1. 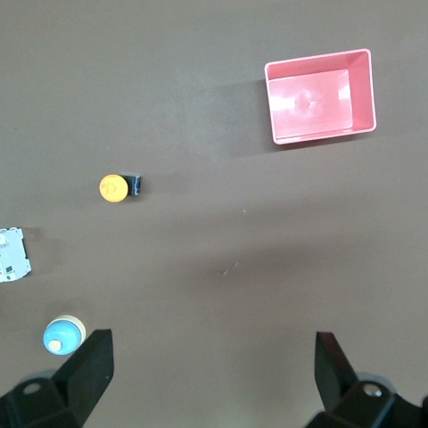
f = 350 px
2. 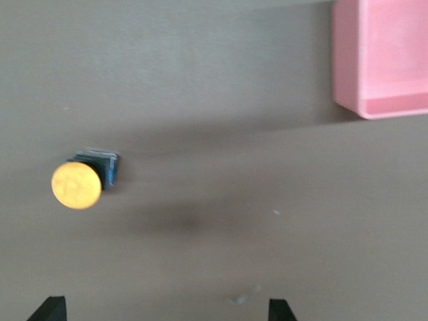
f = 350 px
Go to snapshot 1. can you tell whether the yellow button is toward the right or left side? left
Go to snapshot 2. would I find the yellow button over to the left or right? left
